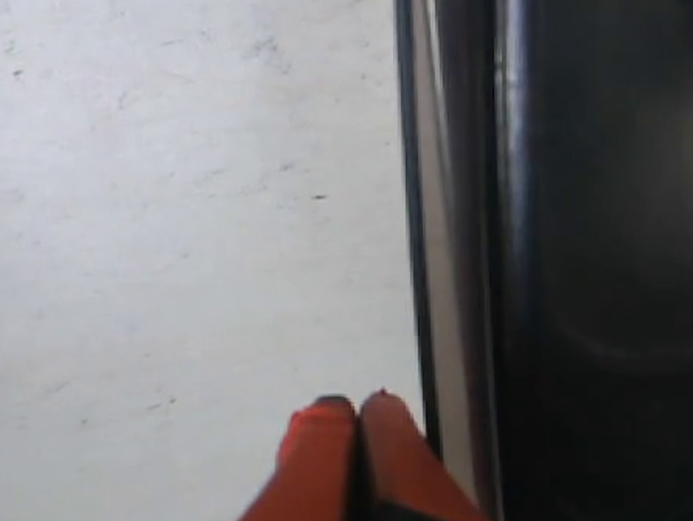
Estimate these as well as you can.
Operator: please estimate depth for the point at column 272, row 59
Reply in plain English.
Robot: I'd say 164mm.
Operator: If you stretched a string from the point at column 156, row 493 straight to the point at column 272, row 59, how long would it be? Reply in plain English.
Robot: My estimate is 126mm.
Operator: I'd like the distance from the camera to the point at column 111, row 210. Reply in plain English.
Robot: Close to 182mm.
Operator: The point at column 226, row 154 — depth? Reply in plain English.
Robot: 173mm or so.
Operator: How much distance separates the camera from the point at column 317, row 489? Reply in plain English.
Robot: Close to 88mm.
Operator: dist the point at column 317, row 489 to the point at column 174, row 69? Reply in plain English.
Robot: Approximately 109mm.
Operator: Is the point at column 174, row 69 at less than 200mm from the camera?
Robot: Yes
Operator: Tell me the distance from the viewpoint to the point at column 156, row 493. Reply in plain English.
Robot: Roughly 216mm from the viewpoint.
